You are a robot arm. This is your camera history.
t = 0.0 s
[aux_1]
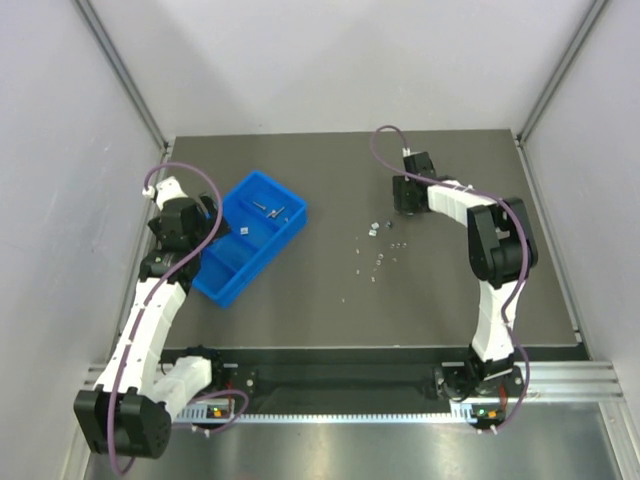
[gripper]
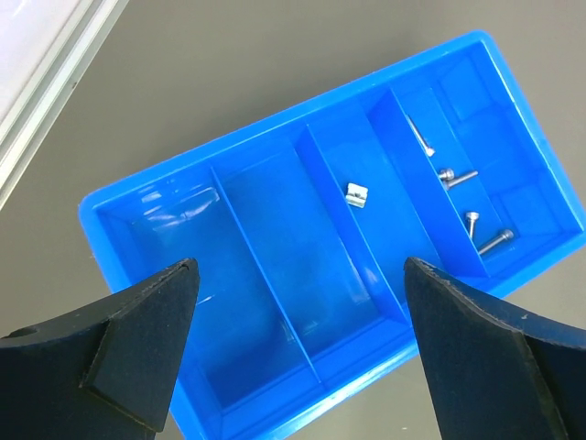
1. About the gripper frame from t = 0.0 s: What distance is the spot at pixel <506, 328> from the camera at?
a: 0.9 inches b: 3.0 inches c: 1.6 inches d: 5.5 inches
b
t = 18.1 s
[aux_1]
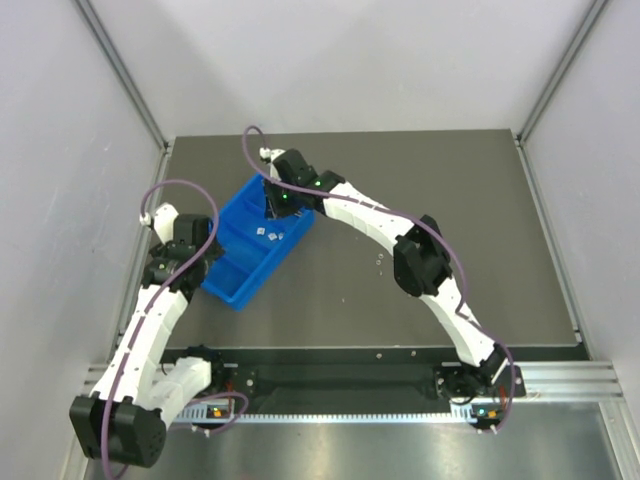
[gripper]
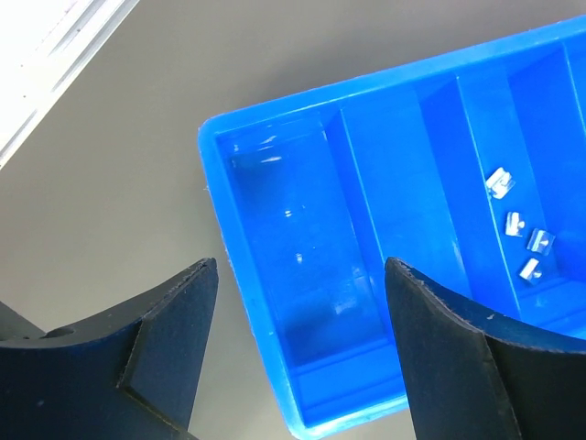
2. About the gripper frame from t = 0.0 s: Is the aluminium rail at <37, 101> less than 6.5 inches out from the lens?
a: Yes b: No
b
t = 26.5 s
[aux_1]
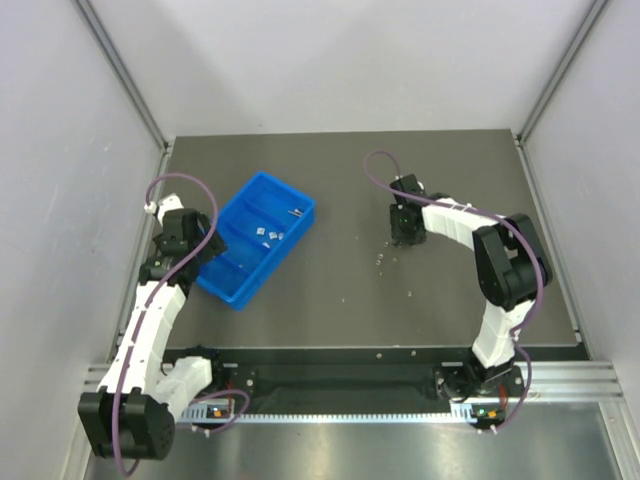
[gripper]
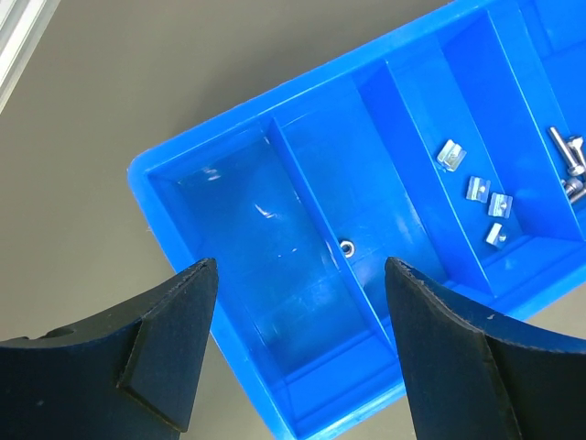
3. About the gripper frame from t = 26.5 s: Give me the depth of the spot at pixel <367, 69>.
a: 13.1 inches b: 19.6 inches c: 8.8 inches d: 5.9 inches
c
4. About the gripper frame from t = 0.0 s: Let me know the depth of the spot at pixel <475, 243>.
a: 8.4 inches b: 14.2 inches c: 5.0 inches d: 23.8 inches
b
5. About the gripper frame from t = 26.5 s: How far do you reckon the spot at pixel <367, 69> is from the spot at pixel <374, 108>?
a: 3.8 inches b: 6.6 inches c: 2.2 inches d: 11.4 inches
c
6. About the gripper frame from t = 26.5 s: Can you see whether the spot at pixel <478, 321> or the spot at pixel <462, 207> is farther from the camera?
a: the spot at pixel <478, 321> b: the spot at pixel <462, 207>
b
